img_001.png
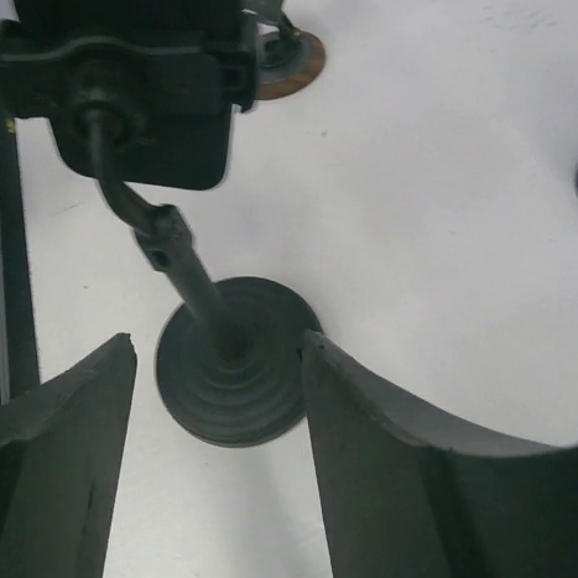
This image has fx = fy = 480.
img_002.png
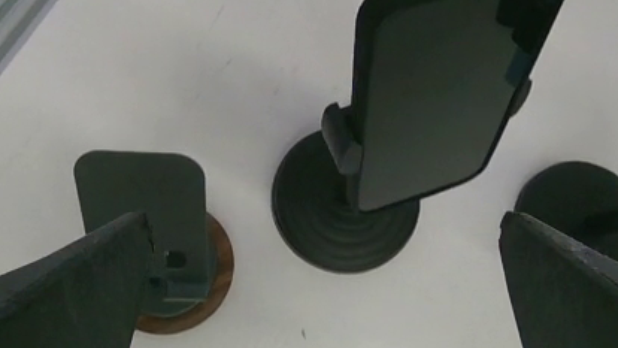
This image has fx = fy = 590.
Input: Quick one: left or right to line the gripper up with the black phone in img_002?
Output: Right.
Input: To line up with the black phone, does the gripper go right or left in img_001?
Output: Left.
